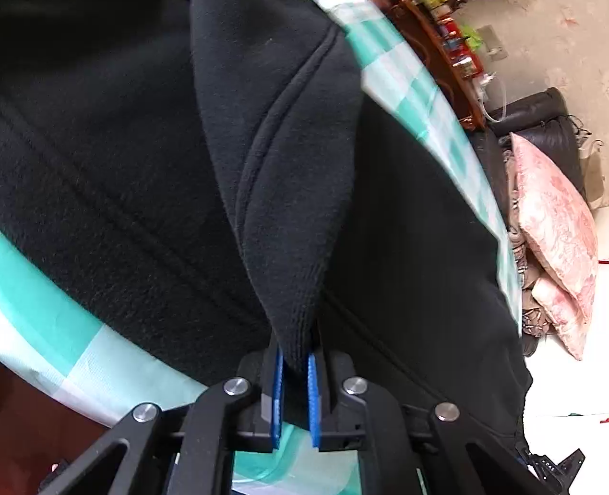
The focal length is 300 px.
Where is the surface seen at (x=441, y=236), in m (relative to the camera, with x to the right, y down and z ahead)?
(0.131, -0.011, 0.264)

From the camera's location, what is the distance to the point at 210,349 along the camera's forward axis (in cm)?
12.2

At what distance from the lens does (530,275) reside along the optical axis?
825 mm

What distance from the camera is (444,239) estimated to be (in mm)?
267

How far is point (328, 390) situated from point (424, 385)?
17.3 centimetres

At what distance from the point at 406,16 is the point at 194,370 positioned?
112.7cm

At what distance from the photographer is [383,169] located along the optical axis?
8.86 inches

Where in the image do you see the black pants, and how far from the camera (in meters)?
(98, 143), 0.101 meters

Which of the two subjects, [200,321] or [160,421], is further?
[200,321]

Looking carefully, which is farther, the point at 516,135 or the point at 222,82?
the point at 516,135

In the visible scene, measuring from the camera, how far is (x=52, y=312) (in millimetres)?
83

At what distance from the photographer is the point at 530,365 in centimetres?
97.8

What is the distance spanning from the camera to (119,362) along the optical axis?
9.7 cm

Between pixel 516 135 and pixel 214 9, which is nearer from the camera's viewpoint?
pixel 214 9

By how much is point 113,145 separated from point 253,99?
66 mm

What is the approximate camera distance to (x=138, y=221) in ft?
0.365

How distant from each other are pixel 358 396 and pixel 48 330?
0.379 feet

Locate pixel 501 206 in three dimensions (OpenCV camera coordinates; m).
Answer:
(0.572, -0.124, 0.720)
